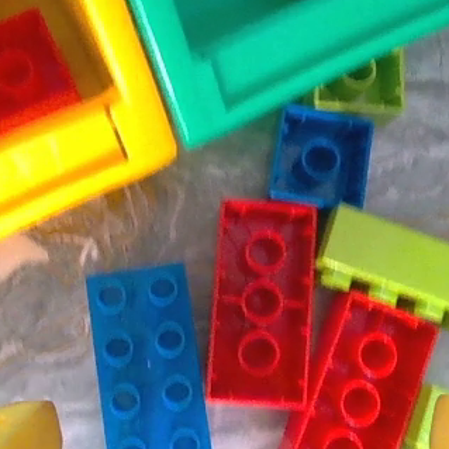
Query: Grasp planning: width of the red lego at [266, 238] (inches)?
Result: Something like 1.2 in.
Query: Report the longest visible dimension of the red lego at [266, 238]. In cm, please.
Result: Estimated 6.4 cm.
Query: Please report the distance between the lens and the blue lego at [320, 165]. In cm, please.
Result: 19.0 cm, roughly.
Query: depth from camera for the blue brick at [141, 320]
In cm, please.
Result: I'd say 17.4 cm.
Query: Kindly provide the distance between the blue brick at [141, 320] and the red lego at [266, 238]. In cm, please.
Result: It comes to 4.8 cm.
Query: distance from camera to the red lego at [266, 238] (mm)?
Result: It's roughly 181 mm from the lens.
